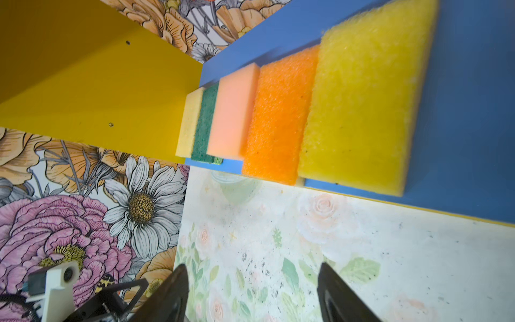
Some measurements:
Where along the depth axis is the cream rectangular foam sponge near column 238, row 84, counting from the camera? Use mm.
approximately 217 mm
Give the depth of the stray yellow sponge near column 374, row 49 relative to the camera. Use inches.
approximately 4.8 in
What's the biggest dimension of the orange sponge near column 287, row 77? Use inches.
approximately 4.6 in
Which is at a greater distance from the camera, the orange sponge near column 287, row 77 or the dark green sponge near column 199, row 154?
the dark green sponge
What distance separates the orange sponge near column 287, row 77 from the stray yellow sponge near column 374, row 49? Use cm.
approximately 7.3 cm
